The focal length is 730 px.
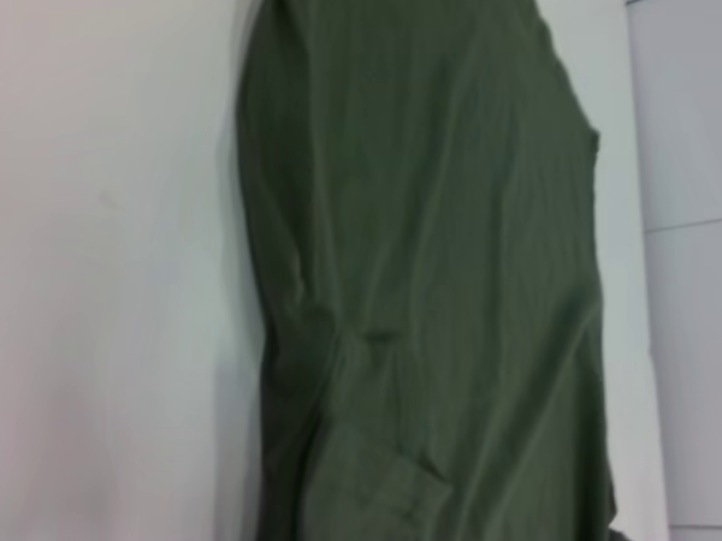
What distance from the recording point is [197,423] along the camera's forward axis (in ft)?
0.676

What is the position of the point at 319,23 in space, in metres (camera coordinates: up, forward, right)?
(0.098, 0.290, -0.016)

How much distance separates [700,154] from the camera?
97.4cm

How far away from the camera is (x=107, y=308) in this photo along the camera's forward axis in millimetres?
183

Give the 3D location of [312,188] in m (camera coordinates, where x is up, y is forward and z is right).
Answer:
(0.029, 0.257, -0.017)

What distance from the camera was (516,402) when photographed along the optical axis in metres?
0.431

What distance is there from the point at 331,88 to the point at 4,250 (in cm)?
16.3

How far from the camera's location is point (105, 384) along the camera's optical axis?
17.9 cm

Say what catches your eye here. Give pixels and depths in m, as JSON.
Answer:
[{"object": "counter", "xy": [105, 266], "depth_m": 0.185}, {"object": "shirt", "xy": [430, 278], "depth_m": 0.355}]

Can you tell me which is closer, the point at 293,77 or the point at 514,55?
the point at 293,77

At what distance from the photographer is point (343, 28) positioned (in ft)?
1.020

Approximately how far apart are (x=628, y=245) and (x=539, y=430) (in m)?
0.488

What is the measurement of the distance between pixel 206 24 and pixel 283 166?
5.1cm

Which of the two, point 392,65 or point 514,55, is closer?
point 392,65

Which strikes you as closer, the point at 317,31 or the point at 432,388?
the point at 317,31

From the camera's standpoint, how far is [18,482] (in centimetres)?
15.6

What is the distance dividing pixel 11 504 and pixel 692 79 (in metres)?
1.049

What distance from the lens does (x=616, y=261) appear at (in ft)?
2.571
